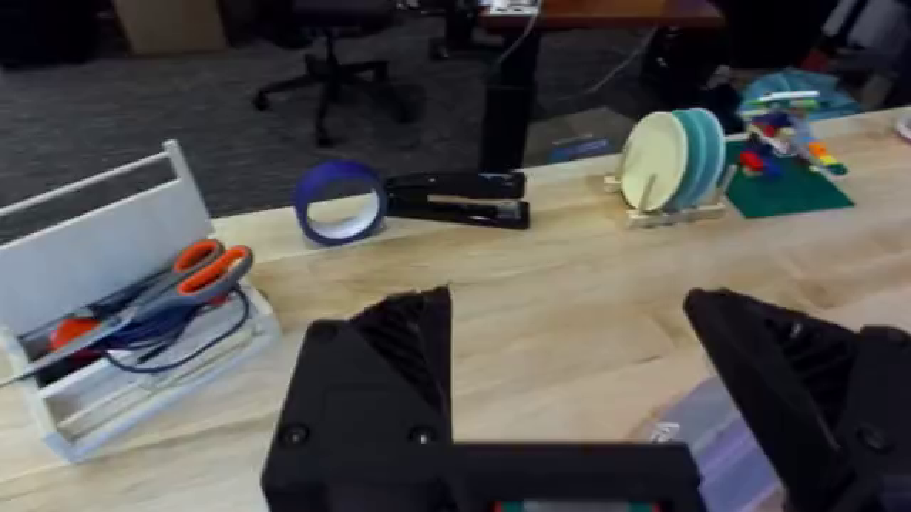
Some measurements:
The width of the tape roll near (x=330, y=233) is 9.4 cm.
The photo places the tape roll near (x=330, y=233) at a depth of 57.8 cm.
